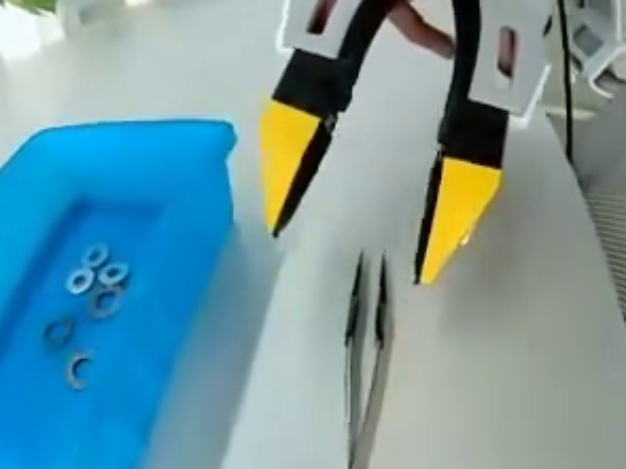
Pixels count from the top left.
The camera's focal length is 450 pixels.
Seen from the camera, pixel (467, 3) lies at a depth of 14.5 cm.
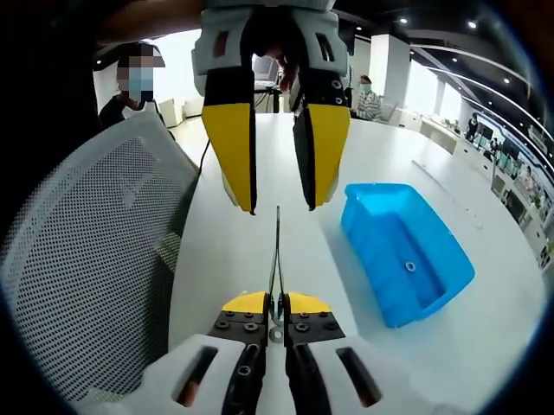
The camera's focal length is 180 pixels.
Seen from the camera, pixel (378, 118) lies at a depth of 186.0 cm.
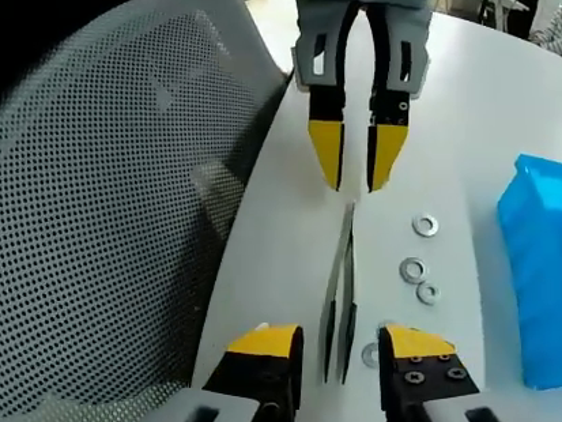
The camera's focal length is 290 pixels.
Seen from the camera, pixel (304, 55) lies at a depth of 15.7 cm.
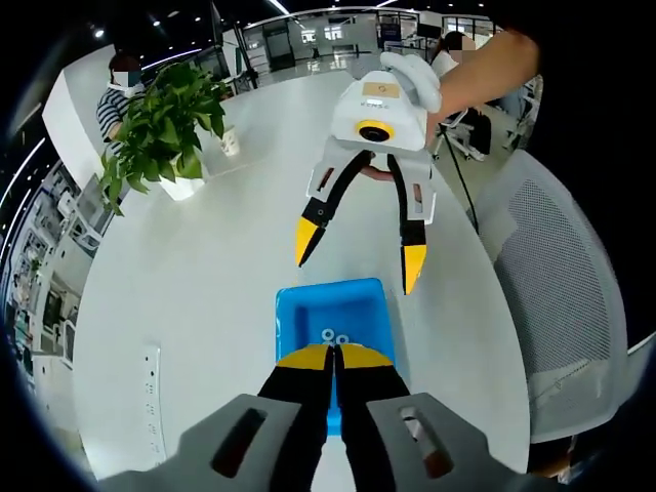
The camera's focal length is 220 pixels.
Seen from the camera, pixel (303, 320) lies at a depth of 27.0 cm.
